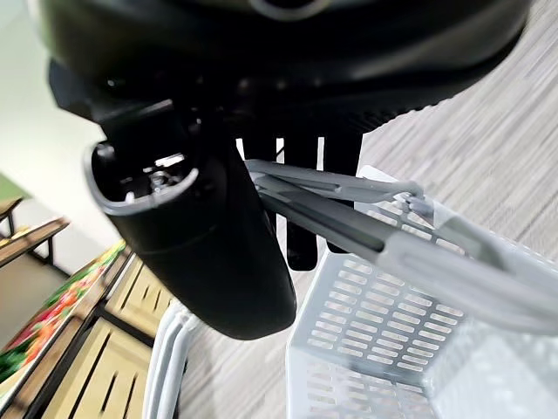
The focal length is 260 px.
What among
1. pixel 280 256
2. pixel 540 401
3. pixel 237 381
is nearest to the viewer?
pixel 280 256

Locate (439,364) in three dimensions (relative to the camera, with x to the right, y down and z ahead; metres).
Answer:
(0.190, 0.172, 0.310)

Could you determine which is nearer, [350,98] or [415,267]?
[350,98]

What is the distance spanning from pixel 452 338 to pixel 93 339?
1.35 meters

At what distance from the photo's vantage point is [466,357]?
0.30 meters

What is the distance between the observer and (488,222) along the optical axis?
795mm

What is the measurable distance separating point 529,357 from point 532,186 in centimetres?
73.6

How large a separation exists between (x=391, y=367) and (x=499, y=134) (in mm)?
1096

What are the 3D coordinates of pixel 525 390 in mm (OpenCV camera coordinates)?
(248, 173, 259)

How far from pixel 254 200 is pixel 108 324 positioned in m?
1.54

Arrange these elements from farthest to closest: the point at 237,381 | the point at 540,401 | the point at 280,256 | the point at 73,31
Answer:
1. the point at 237,381
2. the point at 540,401
3. the point at 280,256
4. the point at 73,31

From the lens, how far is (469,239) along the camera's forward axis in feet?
0.41

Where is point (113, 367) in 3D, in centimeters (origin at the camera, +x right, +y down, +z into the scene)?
(-69.6, 62.8, 111.3)

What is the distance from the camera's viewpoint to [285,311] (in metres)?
0.09

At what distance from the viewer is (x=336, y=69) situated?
54 millimetres

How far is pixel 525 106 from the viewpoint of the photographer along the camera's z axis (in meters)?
0.99

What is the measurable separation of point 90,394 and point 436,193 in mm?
1496

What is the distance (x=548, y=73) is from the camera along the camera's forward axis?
1005mm

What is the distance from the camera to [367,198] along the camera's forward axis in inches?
4.48

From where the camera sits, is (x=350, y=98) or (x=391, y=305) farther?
(x=391, y=305)

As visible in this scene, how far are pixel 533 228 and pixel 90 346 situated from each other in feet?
5.20

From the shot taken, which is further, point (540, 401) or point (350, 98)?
point (540, 401)

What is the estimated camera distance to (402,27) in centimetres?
4.8
